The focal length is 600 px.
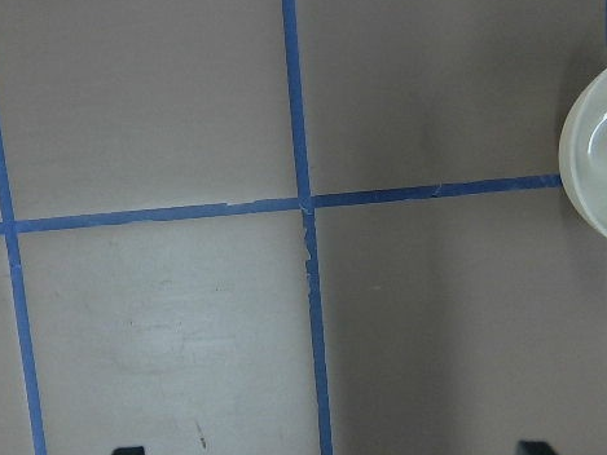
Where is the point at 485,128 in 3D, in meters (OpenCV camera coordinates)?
(0.141, -0.077, 0.474)

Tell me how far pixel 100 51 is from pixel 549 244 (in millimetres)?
384

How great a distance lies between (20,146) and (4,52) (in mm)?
73

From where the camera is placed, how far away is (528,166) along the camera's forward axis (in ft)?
1.568

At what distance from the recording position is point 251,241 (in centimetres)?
48.0

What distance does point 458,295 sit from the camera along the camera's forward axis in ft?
1.600

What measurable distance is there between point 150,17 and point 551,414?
45.3 cm

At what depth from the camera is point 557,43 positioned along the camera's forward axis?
1.537 feet

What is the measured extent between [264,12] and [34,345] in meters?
0.326

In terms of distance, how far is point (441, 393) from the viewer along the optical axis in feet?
1.628

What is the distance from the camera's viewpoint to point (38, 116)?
465 mm

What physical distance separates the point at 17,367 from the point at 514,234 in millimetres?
419

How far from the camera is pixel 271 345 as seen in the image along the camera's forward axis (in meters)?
0.489

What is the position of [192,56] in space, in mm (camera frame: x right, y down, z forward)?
(-86, -132, 463)

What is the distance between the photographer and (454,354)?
1.617 feet

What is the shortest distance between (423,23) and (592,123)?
15.1 cm

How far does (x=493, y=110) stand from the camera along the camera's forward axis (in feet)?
1.551

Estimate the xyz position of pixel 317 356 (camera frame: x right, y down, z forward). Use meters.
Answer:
(0.012, 0.106, 0.491)
